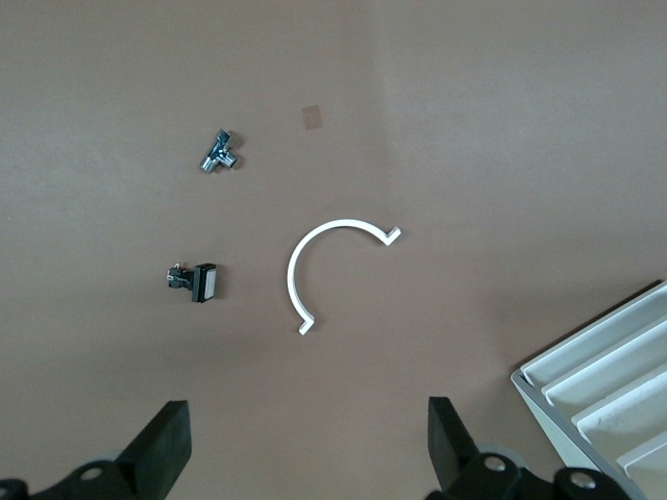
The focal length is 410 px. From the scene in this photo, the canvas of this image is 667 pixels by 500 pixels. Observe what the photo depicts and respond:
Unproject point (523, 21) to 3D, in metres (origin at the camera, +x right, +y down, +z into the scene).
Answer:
(0.245, -0.306, 0.525)

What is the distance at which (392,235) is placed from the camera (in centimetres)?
54.7

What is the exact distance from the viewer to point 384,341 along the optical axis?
0.585 meters

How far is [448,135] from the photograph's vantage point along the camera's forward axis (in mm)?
544

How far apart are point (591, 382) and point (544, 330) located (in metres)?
0.096

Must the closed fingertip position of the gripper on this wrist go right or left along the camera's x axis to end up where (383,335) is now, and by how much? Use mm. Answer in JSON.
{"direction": "right", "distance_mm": 77}

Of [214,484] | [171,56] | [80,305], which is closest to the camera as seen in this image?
[171,56]

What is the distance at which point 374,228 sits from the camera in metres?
0.549

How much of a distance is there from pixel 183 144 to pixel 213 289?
0.200 m

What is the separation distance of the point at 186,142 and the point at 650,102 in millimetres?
630

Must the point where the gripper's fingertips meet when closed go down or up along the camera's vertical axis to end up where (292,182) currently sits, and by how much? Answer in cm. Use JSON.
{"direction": "up", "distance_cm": 16.0}

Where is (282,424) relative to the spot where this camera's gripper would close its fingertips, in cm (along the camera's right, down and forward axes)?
(-7.0, 19.2, 43.7)

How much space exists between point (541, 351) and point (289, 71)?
533 mm

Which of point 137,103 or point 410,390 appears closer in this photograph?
point 137,103

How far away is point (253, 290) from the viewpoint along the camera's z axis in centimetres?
57.1

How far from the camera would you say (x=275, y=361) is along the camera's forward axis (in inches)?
23.11

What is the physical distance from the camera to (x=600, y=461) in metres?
0.399

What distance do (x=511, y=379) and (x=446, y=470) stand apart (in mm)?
536

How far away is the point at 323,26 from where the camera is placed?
1.714ft

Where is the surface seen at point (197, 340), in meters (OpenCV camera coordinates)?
(-0.201, 0.123, 0.580)

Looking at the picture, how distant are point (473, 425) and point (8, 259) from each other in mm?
712

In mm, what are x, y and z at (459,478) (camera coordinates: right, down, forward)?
(31, 56, 101)

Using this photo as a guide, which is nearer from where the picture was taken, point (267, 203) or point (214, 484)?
point (267, 203)

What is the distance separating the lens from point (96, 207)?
55.2 centimetres

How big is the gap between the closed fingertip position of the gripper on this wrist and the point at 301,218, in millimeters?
411

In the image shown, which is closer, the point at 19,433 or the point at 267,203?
the point at 267,203

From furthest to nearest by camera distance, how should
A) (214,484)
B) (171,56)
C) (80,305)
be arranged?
(214,484) → (80,305) → (171,56)
